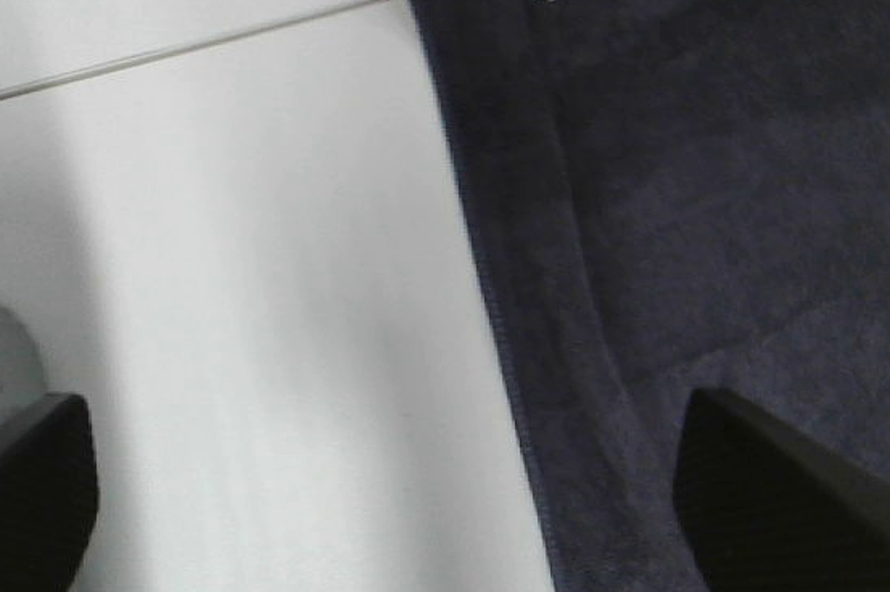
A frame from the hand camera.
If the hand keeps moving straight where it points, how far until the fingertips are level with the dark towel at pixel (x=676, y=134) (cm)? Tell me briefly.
Looks like 27.5 cm.
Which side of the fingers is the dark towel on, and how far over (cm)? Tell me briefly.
Probably 14.4 cm right.
